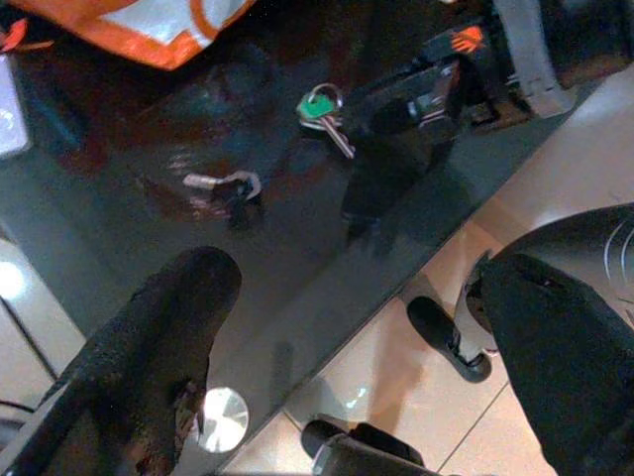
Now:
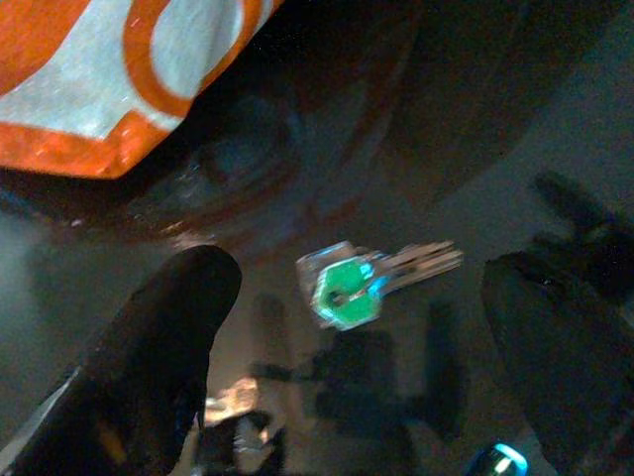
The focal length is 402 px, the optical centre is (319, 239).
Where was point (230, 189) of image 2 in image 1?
[233, 93]
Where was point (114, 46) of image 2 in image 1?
out of view
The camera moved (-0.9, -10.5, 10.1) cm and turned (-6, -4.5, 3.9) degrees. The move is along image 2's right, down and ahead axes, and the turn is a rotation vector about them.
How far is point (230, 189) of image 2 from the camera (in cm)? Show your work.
Match in image 1: (233, 93)
Lens distortion: small
Without the rotation = (233, 93) rotated by (6, 4.5, -3.9) degrees = (251, 51)
Shift in y = 51 - 189 = -138 px
Pixels from centre = 51 - 239 = -188 px
Depth = (focal length * move down - pixels from centre * move ahead) / shift = (402 * (-10.5) - (-188) * 10.1) / (-138) = (-4221 - (-1898.8)) / (-138) = -2322.2 / (-138) = 16.8 cm
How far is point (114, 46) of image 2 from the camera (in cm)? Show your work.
Match in image 1: out of view, so can't triangulate
Depth: about 11.4 cm
